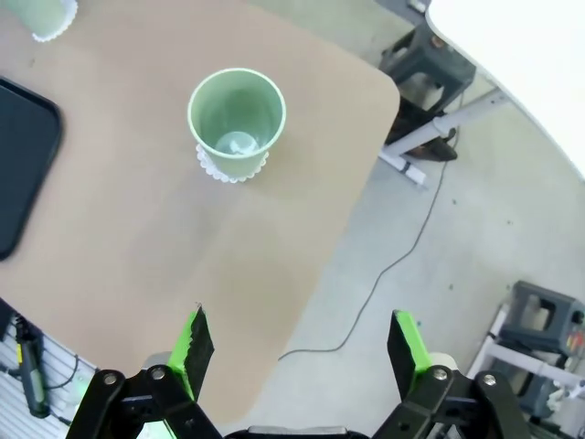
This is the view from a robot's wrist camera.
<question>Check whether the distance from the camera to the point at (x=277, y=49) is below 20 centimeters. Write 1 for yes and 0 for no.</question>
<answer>0</answer>
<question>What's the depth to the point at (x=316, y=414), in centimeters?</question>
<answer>Estimated at 135.0 centimeters.</answer>
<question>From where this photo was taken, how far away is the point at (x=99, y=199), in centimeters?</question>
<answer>Depth: 40.5 centimeters.</answer>
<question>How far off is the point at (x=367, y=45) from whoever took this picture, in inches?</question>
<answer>I'd say 56.0 inches.</answer>
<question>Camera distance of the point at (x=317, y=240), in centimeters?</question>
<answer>About 45.9 centimeters from the camera.</answer>
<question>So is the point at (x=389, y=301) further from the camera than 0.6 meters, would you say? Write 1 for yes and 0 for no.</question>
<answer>1</answer>
